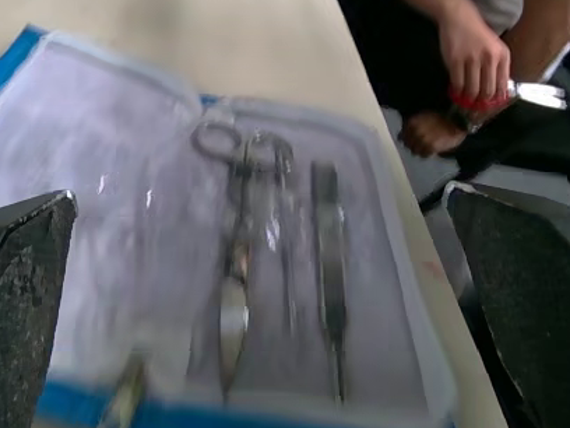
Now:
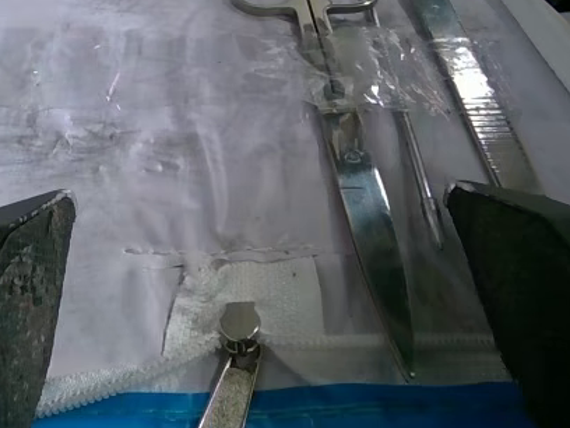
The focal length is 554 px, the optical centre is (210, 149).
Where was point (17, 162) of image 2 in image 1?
hidden
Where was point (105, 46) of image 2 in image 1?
[103, 149]
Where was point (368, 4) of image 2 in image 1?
[281, 169]
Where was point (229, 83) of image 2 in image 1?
[176, 201]
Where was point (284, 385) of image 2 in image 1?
[154, 395]
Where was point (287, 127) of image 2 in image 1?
[203, 242]
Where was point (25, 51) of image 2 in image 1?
[49, 134]
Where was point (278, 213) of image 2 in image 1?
[181, 296]
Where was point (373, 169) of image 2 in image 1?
[246, 284]
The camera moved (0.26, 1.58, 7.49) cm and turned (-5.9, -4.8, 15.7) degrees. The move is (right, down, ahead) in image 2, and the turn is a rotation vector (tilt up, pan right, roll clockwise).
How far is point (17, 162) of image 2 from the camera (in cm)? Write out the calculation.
In image 1: hidden, so can't triangulate
Estimated depth ≈ 12.6 cm
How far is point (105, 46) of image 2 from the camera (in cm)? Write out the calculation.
In image 1: (103, 149)
Lens distortion: small
Corrected for the turn = (103, 149) rotated by (5.9, 4.8, -15.7) degrees = (146, 115)
Shift in y = 115 - 46 = 69 px
Pixels from centre = 115 - 149 = -34 px
Depth = (focal length · move down - pixels from centre · move ahead) / shift = (554 · 1.58 - (-34) · 7.49) / 69 = (875.32 - (-254.66)) / 69 = 1129.98 / 69 = 16.4 cm
